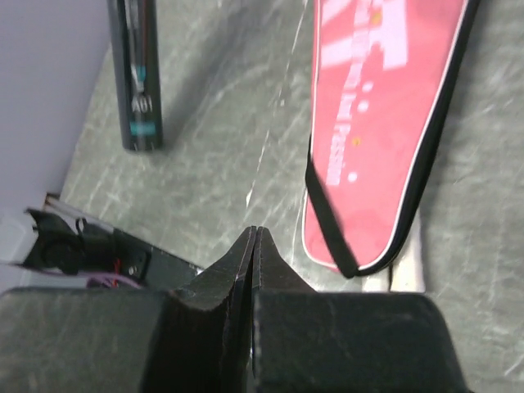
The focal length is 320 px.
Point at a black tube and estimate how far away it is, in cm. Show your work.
Pixel: (132, 16)
Opposite edges: (115, 76), (159, 74)
Span in pixels = √((159 − 115)² + (76 − 74)²) = 44 px
Real span ≈ 6.0 cm
Depth = focal length × real span / span in pixels = 320 × 6.0 / 44 = 43.6 cm
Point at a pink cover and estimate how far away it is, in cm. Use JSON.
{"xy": [382, 52], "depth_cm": 35.4}
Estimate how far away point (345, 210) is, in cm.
33.5
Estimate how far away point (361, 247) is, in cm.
31.2
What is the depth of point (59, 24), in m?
0.68
